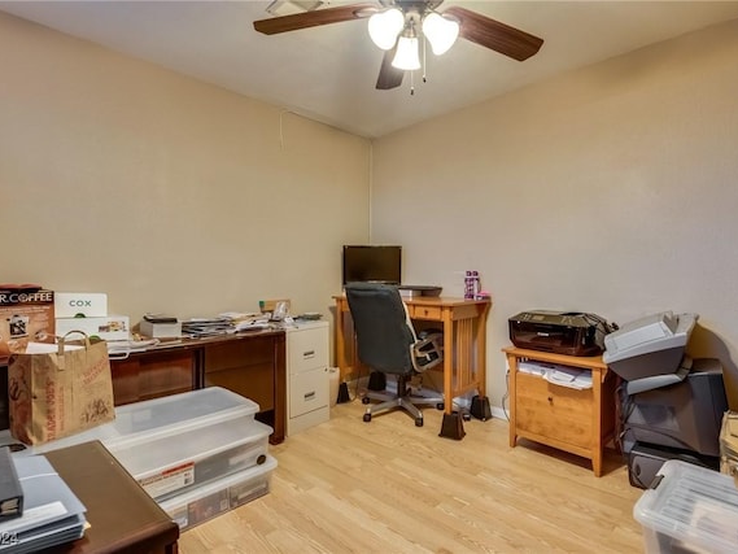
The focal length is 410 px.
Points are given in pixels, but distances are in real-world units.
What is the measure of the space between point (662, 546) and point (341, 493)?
1343 mm

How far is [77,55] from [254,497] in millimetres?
2555

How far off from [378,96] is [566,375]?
2.27 m

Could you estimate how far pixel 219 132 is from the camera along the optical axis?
284 centimetres

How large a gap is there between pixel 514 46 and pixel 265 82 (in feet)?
5.55

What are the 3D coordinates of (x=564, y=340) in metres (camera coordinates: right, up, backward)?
(1.13, -0.37, -2.37)

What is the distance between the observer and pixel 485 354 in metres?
3.16

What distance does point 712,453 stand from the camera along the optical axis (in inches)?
75.8

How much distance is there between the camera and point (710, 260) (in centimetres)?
223

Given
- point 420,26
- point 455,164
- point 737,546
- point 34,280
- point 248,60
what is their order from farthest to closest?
point 455,164 > point 248,60 > point 34,280 > point 420,26 > point 737,546

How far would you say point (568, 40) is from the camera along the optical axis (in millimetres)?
2326

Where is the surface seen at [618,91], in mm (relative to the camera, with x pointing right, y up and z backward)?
(1529, 1140, -2530)

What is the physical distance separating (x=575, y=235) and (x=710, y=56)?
1137 mm

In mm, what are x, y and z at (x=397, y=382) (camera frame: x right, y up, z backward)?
(237, -885, -3424)

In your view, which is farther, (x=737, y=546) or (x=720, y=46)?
(x=720, y=46)

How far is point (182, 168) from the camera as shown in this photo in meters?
2.66

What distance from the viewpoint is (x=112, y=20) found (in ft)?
6.76

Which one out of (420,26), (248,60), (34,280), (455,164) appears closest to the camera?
(420,26)

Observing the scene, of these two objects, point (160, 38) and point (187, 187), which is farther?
point (187, 187)

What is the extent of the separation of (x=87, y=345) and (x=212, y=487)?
823 millimetres

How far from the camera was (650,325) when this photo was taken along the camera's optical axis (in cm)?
199

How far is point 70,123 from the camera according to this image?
2.20 meters

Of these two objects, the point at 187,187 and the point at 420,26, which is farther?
the point at 187,187
